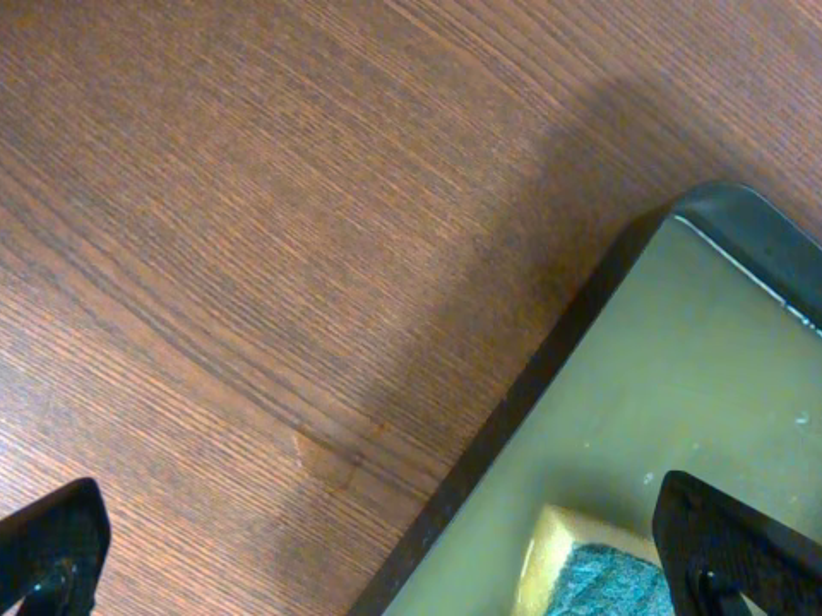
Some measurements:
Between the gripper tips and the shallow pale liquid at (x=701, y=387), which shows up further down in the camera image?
the gripper tips
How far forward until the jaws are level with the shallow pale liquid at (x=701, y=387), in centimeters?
13.2
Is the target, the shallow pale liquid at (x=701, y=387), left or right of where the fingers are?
right
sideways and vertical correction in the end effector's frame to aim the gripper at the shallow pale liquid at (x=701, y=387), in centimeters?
right by 13.8, then down by 6.5
